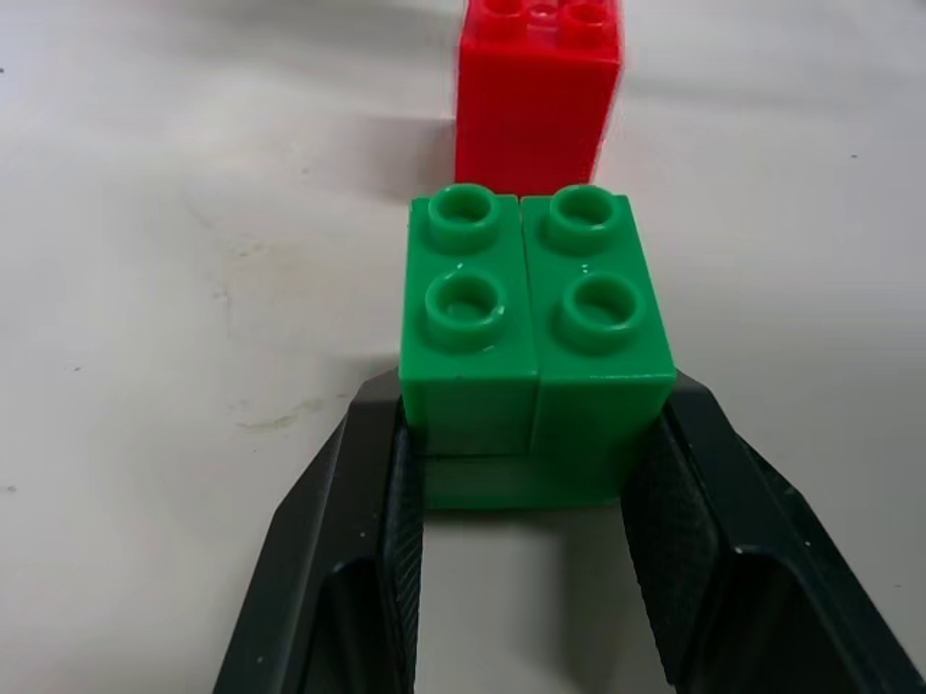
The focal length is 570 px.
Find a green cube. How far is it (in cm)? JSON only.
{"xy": [468, 365], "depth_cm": 7.0}
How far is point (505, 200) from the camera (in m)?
0.095
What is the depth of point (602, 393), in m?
0.070
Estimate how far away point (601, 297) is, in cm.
7.5
